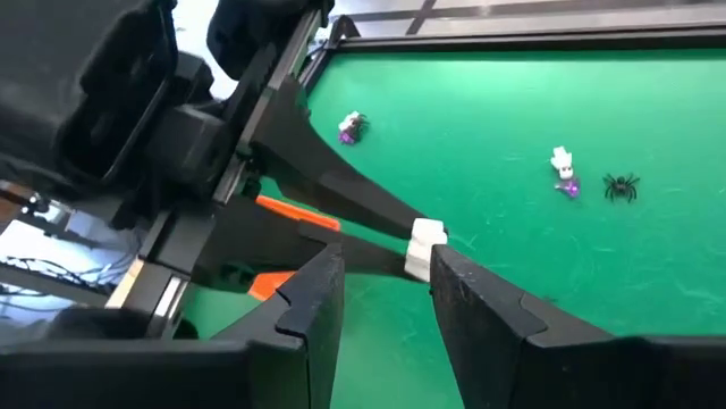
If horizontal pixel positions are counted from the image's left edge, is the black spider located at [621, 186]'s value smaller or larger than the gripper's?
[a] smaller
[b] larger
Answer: [b]
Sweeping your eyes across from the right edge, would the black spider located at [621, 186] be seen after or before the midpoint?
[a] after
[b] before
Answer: [b]
